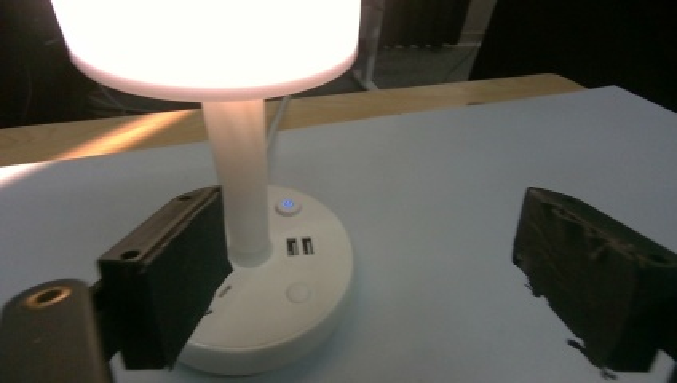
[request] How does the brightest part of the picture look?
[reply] The lamp's shade is so bright that it looks washed out to almost pure white.
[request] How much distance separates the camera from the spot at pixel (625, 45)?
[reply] Approximately 815 mm.
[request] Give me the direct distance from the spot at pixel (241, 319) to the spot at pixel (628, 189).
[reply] Approximately 363 mm.
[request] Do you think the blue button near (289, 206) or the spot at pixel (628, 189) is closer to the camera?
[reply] The blue button near (289, 206).
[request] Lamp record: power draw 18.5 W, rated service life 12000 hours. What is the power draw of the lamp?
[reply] The lamp's power draw is 18.5 W.
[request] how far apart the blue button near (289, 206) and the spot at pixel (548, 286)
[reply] Approximately 159 mm.
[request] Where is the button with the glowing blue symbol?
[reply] It is on the round base of the lamp, next to the stem.
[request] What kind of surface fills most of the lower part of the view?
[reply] A pale, flat tabletop
